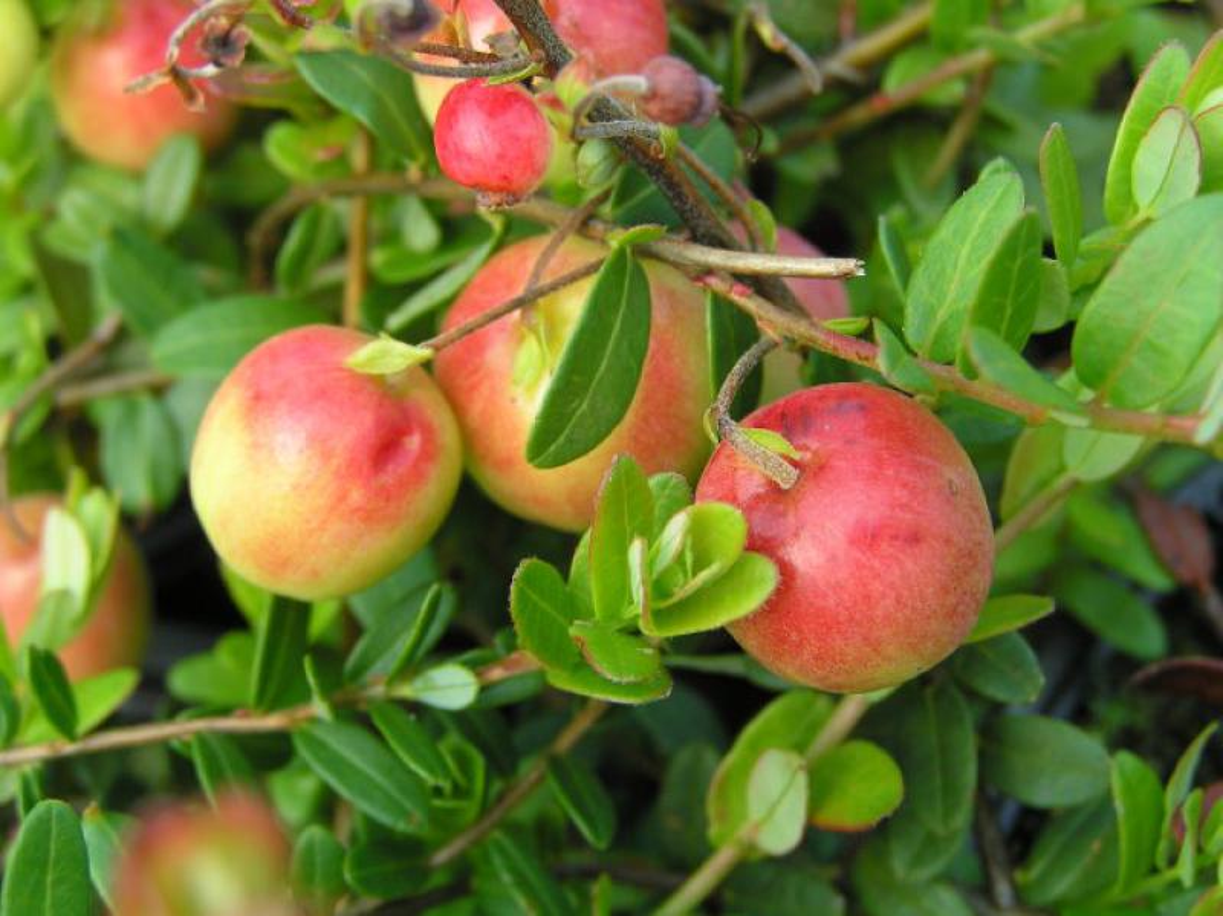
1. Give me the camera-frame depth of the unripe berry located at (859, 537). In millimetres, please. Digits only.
113
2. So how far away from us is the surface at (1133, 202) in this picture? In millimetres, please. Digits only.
122
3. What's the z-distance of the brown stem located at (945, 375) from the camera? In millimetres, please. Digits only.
114
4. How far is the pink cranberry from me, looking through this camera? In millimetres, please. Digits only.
117
